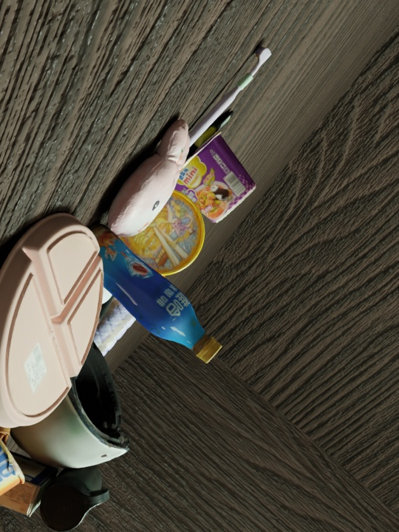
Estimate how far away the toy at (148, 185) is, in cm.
82.9
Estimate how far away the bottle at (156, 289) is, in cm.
84.6
